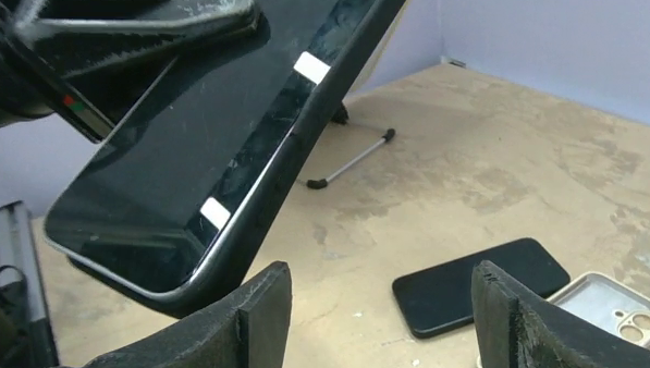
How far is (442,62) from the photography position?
0.936 metres

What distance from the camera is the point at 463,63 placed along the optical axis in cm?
89.2

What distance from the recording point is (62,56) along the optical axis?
0.618ft

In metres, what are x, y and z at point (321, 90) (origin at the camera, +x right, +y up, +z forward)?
(0.000, 0.028, 0.150)

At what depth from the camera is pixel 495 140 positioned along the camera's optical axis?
60.8 centimetres

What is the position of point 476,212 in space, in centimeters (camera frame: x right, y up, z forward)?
(16.2, -3.0, 48.9)

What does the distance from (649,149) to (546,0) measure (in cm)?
28.4

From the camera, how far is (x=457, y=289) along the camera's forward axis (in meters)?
0.394

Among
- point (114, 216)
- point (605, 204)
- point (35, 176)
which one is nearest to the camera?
point (114, 216)

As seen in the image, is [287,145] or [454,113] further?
[454,113]

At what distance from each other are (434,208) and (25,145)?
0.511 meters

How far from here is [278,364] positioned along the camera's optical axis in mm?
128

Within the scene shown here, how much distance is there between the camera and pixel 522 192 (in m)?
0.505

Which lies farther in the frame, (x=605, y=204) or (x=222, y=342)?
(x=605, y=204)

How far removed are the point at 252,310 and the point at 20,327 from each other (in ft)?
1.468

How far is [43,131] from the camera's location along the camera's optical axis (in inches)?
25.14

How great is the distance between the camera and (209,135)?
0.155 meters

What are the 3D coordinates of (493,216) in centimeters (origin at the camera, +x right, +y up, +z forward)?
(17.8, -3.3, 47.9)

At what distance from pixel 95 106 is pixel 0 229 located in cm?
52.0

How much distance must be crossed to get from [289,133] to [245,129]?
16 mm

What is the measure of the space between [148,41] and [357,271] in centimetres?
31.1

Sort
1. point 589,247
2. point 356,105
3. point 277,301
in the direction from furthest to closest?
point 356,105 > point 589,247 > point 277,301

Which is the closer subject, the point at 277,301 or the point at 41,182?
the point at 277,301
